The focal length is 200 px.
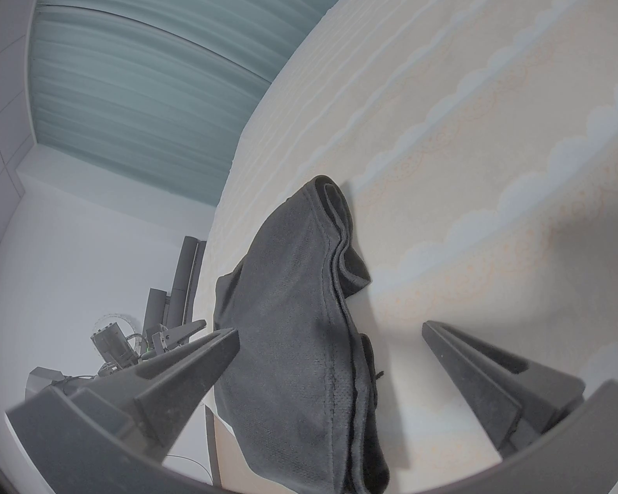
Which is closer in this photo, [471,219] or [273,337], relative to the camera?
[471,219]

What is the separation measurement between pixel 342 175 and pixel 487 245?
123mm

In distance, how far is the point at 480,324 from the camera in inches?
2.41

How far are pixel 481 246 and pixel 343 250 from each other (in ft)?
0.250

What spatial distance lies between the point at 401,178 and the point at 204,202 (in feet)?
8.079

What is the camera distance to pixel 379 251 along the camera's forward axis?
113mm

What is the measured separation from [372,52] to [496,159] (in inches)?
8.67

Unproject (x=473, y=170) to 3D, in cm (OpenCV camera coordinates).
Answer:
(7.8, -3.6, 7.4)

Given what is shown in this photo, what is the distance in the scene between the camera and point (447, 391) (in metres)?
0.063

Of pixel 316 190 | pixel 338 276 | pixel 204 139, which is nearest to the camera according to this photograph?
pixel 338 276

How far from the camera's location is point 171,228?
194.0 cm

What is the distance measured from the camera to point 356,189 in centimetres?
14.3

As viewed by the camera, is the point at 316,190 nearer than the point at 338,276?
No

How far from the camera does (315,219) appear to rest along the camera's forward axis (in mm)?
147

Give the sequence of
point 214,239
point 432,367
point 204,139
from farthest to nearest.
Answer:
1. point 204,139
2. point 214,239
3. point 432,367

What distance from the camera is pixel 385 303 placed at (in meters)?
0.102

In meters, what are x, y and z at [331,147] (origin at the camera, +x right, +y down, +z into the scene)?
(0.022, -0.099, 0.187)

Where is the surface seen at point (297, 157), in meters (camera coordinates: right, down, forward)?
(-0.016, -0.117, 0.252)

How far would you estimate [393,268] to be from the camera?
0.103 m

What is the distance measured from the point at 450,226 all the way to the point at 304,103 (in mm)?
341

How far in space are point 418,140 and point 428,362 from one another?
4.82 inches

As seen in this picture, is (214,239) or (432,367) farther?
(214,239)

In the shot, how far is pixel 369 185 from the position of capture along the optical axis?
0.434 ft
